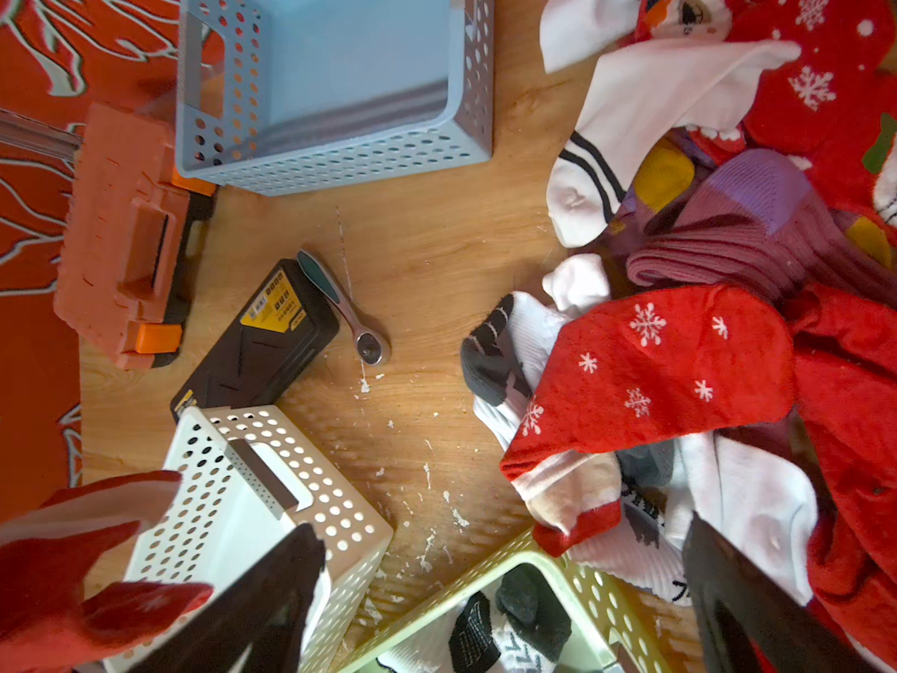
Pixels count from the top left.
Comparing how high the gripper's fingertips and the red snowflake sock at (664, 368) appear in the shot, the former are lower.
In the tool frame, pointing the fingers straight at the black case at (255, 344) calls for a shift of 25.9 cm to the left and 10.0 cm down.
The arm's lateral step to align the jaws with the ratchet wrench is 15.0 cm to the left.
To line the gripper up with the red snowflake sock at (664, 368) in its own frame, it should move 8.6 cm to the right and 2.1 cm down.
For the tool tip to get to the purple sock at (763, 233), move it 13.4 cm to the right, 4.2 cm up and 13.4 cm forward.
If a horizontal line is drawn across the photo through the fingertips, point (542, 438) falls above it.
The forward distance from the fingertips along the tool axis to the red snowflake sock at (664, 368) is 11.2 cm.
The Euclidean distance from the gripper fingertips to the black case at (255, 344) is 39.3 cm.
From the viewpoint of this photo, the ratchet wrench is 36.3 cm away.
